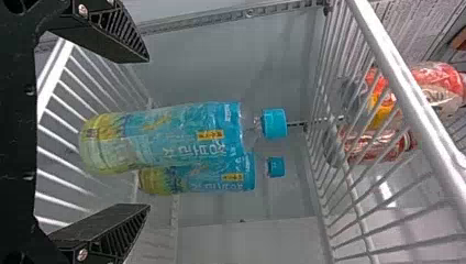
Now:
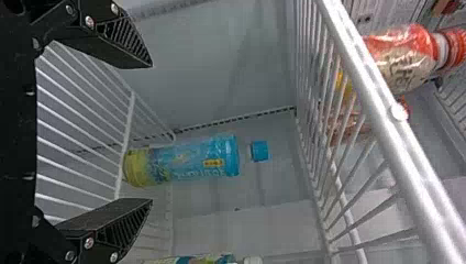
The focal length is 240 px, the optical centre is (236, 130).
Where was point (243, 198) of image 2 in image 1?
[248, 210]
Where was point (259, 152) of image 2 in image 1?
[277, 168]
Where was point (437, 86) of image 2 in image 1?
hidden
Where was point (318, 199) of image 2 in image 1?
[325, 217]
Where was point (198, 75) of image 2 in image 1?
[217, 86]
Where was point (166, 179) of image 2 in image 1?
[182, 190]
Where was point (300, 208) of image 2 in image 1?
[306, 224]
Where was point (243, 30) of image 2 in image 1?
[270, 48]
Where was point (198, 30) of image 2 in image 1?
[226, 44]
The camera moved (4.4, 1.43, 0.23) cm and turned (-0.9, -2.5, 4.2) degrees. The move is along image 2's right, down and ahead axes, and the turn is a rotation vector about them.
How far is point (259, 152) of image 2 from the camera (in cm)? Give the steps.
Same point in image 1: (277, 168)
Lens distortion: small
Corrected for the turn = (277, 168) rotated by (0.9, 2.5, -4.2) degrees = (290, 161)
Shift in x = 290 - 259 = 31 px
Pixels from centre = 290 - 236 = 54 px
Depth = (focal length · move right - pixels from centre · move ahead) / shift = (240 · 4.4 - 54 · 0.23) / 31 = (1056 - 12.42) / 31 = 1043.58 / 31 = 33.7 cm
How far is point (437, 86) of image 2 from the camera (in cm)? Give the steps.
Same point in image 1: hidden, so can't triangulate
Depth by eye ≈ 46.9 cm
